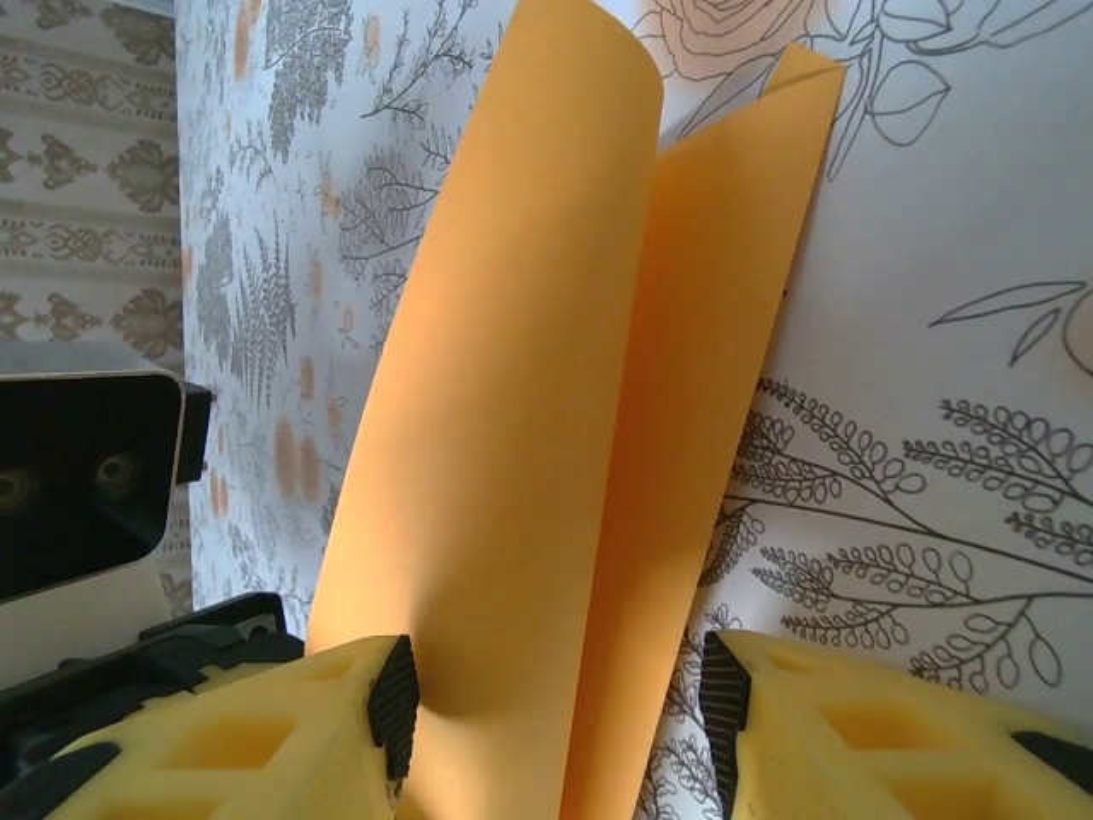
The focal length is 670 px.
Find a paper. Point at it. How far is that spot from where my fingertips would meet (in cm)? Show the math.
Where the fingertips would meet: pixel (559, 663), depth ~ 9.3 cm
Paper: pixel (487, 448), depth ~ 9.3 cm
Forward = object depth - fingertip depth = 9.3 - 9.3 = 0.0 cm
Right of the fingertips ~ -1.0 cm
Down from the fingertips ~ -3.0 cm
Total distance = sqrt(forward**2 + right**2 + down**2) = sqrt(0.0**2 + (-1.0)**2 + (-3.0)**2) = 3.2 cm
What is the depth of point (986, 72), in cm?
7.2
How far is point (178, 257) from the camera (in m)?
0.659
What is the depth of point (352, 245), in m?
0.236
